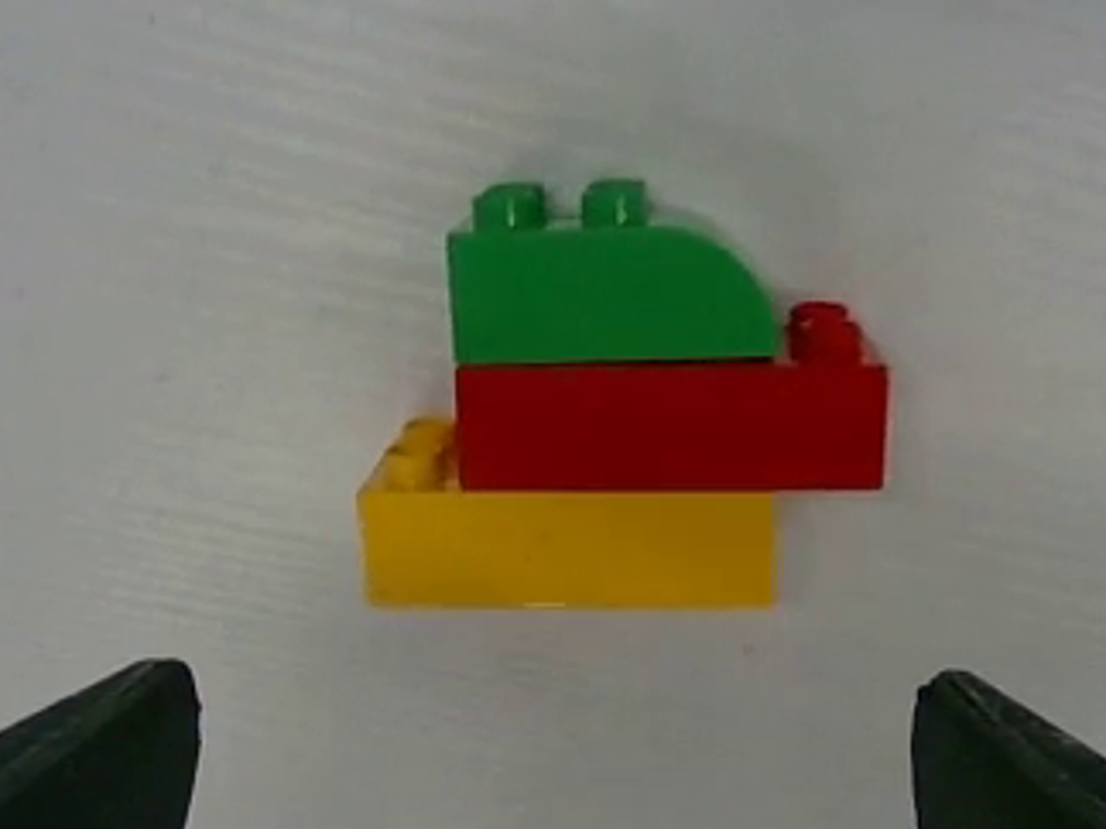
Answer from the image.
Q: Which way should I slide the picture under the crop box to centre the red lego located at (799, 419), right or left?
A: left
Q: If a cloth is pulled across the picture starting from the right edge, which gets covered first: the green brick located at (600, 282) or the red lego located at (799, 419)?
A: the red lego
